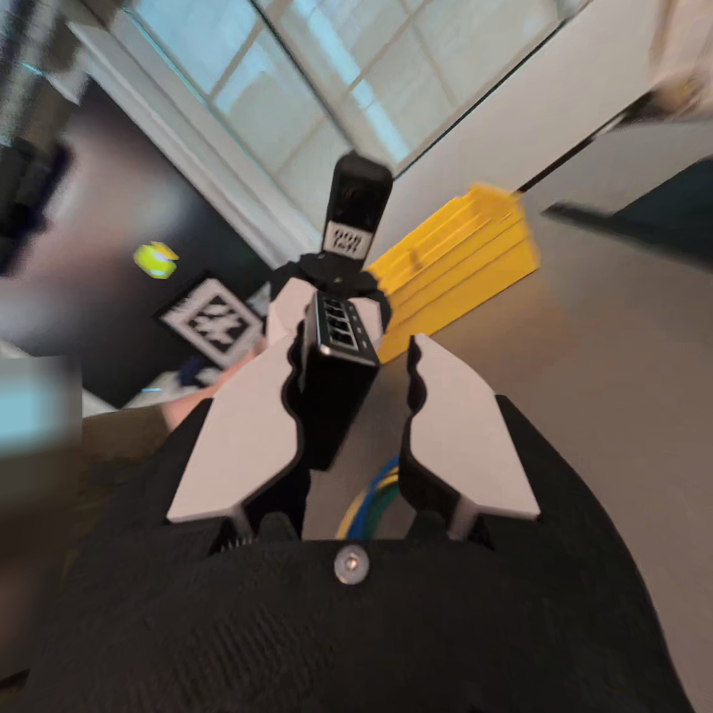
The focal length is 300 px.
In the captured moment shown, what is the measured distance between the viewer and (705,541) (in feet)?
0.51

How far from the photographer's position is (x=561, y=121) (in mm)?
2233

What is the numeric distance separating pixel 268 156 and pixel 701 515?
10.185 ft

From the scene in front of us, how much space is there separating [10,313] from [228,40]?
7.644ft

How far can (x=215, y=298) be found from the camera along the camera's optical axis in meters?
0.94

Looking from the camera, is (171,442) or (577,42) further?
(577,42)

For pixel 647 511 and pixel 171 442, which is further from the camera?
pixel 647 511

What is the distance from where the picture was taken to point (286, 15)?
207.5 cm

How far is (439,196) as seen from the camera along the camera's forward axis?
2.55 metres

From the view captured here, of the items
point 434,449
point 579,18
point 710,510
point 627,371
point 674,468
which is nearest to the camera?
point 434,449

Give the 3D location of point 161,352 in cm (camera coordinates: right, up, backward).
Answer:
(-112.3, 2.2, -172.5)

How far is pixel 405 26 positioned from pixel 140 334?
2.67 meters

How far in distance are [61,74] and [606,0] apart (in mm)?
3618

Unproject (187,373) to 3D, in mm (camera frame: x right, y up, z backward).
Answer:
(-1015, -99, -1799)

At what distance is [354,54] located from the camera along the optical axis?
215.4 cm

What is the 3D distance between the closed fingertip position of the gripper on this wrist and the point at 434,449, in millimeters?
79

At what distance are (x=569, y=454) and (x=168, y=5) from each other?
3464 mm

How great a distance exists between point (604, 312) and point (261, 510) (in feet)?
1.15

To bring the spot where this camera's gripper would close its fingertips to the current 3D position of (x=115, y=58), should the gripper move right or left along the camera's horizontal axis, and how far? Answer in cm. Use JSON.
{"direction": "left", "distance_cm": 159.8}

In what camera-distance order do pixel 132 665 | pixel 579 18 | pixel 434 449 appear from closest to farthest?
pixel 132 665 < pixel 434 449 < pixel 579 18

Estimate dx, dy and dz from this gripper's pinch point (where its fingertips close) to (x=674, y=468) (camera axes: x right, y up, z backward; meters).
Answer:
(0.195, -0.075, -0.037)

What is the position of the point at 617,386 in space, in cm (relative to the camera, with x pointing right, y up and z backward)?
(20.5, -2.3, -23.5)

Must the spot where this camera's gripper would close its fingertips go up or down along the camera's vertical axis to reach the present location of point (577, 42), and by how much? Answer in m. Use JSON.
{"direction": "up", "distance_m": 2.104}

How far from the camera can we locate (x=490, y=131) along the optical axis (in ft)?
7.53

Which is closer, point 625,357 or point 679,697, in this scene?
point 679,697

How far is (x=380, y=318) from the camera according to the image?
0.23 m

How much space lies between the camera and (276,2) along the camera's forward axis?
2.05m
